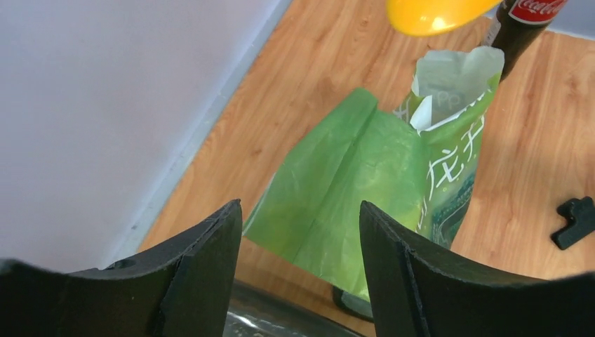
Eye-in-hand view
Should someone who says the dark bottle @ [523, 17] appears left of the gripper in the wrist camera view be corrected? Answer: yes
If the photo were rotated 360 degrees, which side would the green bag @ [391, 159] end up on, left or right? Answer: right
